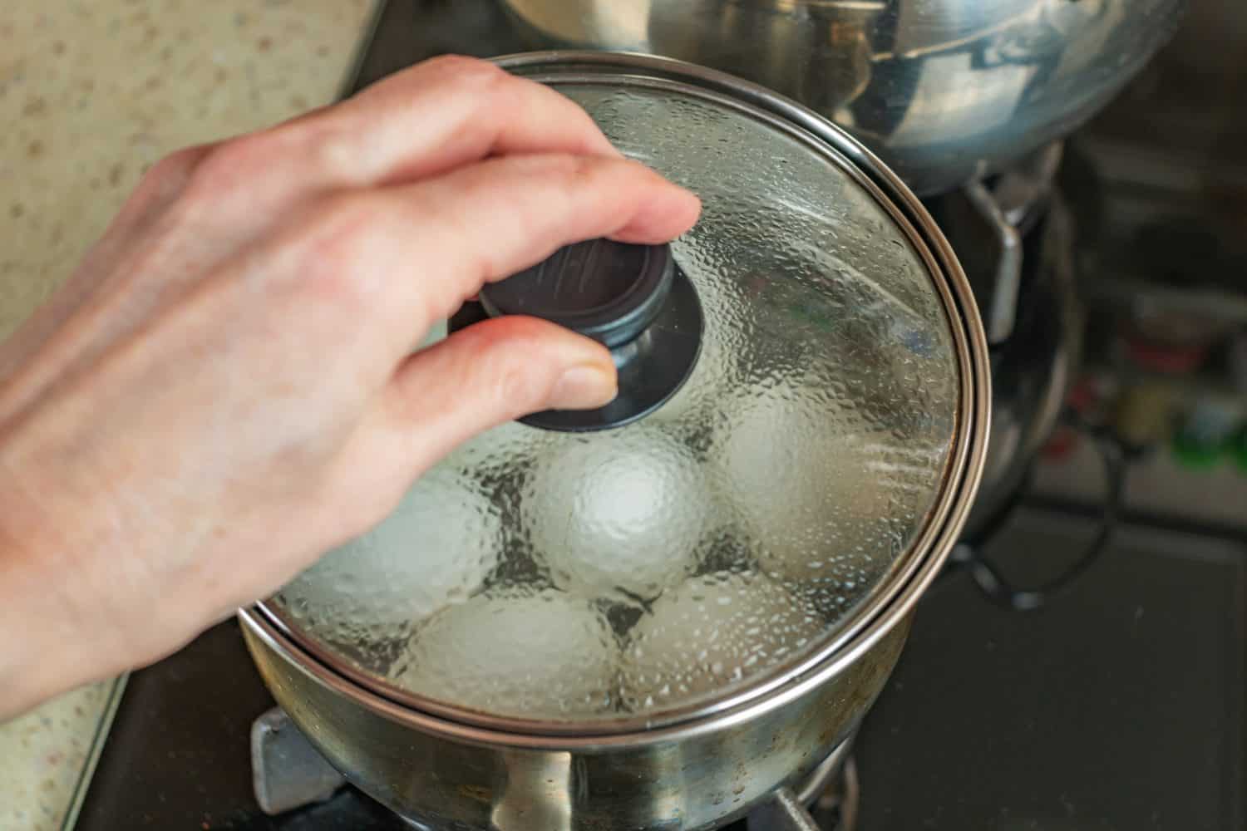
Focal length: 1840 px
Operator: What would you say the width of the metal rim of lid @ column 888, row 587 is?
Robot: around 161 mm
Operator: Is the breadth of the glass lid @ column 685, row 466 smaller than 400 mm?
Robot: yes
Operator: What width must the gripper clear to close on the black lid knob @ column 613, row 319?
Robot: around 49 mm
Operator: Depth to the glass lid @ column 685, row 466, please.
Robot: around 456 mm
